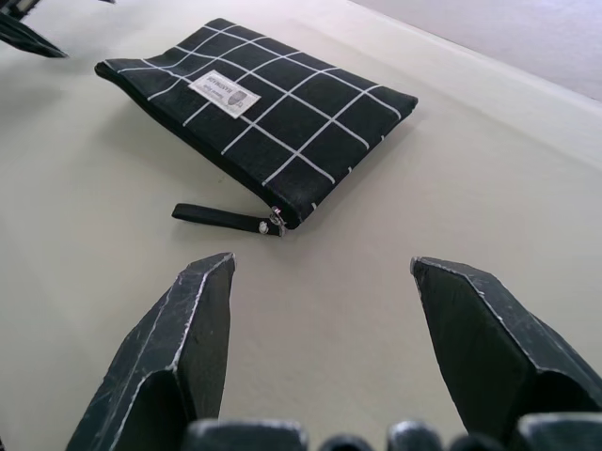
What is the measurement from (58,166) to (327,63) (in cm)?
20.1

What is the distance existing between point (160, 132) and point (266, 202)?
0.11 m

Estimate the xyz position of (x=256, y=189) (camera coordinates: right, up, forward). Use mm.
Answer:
(-22, 20, 209)

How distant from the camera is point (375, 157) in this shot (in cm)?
21.9

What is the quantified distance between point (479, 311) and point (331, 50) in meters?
0.25

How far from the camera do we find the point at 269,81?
253mm

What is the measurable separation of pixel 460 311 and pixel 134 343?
0.207 ft

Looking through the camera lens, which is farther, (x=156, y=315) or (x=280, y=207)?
(x=280, y=207)

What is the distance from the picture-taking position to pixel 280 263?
192 millimetres

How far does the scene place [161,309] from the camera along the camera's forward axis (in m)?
0.07

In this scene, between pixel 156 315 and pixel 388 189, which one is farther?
pixel 388 189

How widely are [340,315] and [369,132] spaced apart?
0.368ft

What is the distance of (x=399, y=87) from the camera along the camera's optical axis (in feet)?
0.81

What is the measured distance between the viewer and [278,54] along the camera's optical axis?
0.898 ft

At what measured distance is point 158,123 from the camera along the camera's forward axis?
0.26 meters

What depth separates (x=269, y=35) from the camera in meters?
0.30

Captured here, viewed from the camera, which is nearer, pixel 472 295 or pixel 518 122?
pixel 472 295

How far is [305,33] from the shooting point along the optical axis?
0.29 m

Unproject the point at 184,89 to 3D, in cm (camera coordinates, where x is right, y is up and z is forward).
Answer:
(-7.7, 9.5, 25.6)

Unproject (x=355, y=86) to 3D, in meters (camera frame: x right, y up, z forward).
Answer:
(0.039, 0.091, 0.243)

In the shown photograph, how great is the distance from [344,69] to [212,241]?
0.15 meters
